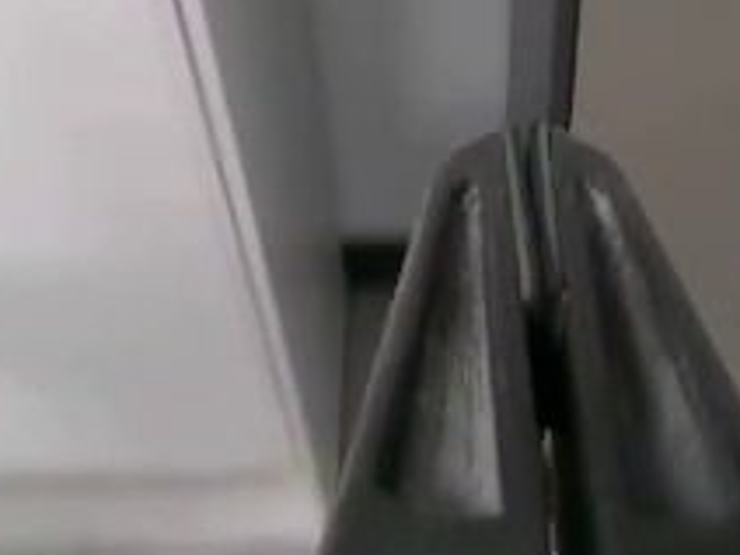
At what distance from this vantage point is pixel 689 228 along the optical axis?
2.890 ft

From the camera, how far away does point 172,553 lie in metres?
1.08

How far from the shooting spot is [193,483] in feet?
3.63

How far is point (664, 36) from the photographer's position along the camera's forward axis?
692 mm

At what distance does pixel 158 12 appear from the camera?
2.167 feet

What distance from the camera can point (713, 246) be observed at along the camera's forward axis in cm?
90.7
